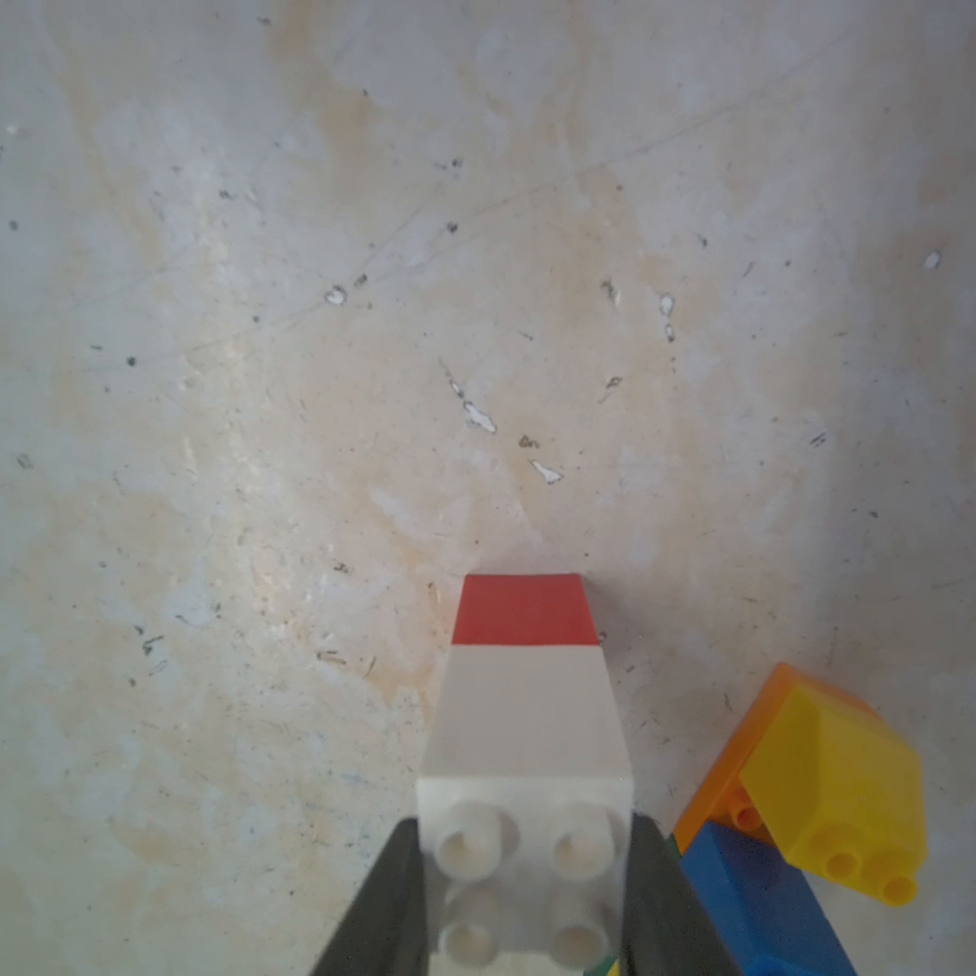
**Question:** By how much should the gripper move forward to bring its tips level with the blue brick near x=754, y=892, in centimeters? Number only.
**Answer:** 2.4

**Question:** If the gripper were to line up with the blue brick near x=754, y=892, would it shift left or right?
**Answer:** right

